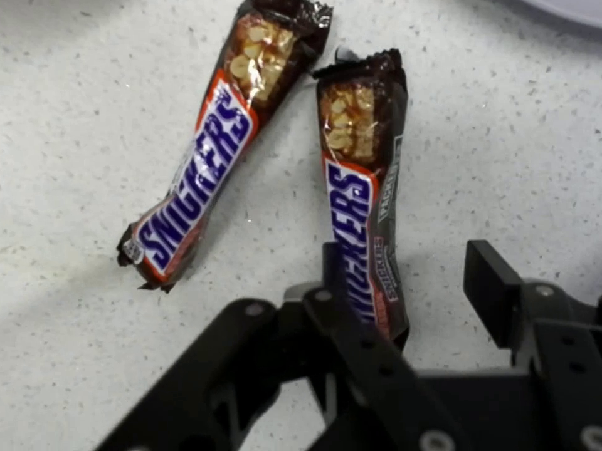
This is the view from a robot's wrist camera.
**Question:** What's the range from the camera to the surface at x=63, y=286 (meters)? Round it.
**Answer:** 0.23 m.

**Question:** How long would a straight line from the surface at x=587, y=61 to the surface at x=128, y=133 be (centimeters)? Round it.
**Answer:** 19 cm.

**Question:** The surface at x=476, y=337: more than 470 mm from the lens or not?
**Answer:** No.

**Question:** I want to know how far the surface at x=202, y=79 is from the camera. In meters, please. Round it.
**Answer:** 0.19 m.

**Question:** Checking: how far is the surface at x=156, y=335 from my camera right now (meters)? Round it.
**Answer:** 0.24 m.

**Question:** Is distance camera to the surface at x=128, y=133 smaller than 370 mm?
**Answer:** Yes.

